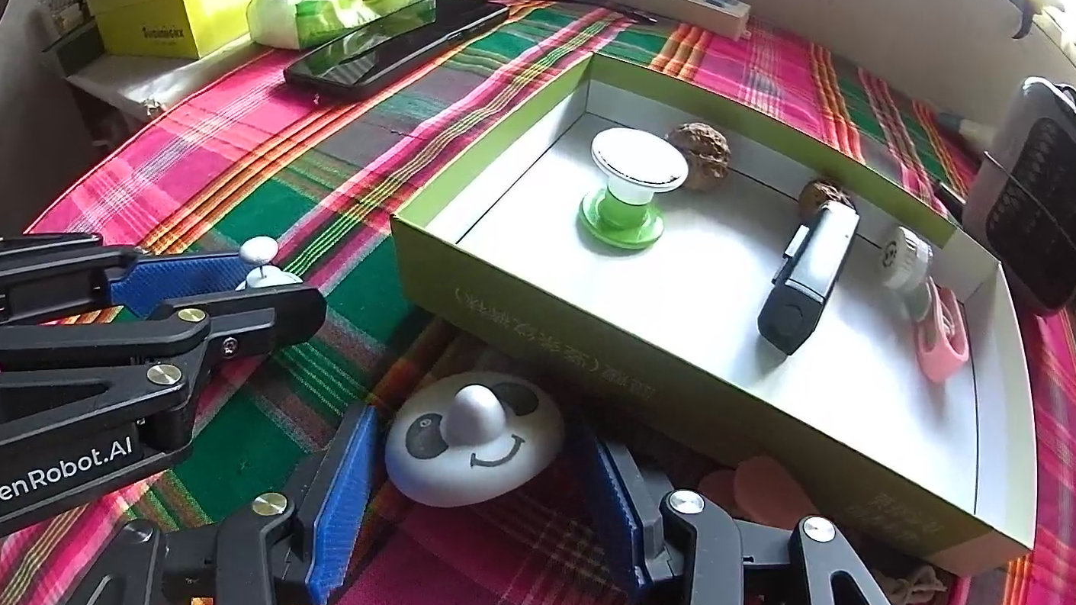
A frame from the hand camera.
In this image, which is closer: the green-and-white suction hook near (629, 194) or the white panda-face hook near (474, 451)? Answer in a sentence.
The white panda-face hook is closer to the camera.
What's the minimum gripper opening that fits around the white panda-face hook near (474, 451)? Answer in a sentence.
I'd put it at 4.4 cm.
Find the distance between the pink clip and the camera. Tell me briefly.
Somewhere near 8.9 cm.
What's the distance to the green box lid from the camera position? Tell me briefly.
Close to 10.2 cm.
